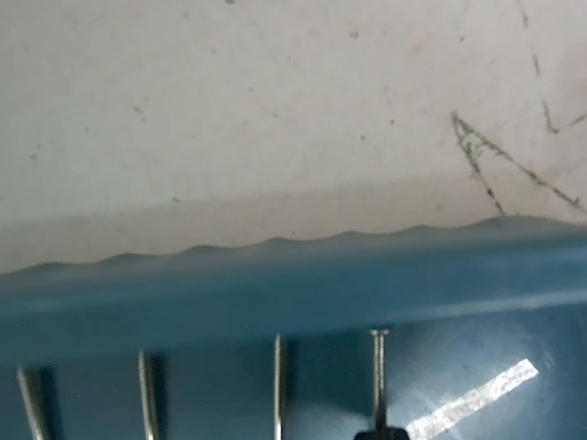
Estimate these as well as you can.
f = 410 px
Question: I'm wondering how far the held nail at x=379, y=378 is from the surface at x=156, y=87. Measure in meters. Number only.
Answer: 0.081

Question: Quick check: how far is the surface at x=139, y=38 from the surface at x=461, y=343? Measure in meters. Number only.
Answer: 0.098

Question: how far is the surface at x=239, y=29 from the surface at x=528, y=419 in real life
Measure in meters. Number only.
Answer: 0.115

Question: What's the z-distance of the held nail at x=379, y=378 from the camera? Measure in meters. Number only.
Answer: 0.100

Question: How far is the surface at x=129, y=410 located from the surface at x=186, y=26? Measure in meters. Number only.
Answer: 0.085

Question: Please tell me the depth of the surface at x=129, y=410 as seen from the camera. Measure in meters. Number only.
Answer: 0.111

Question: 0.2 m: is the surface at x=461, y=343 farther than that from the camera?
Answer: nope

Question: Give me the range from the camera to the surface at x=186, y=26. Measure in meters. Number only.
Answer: 0.095

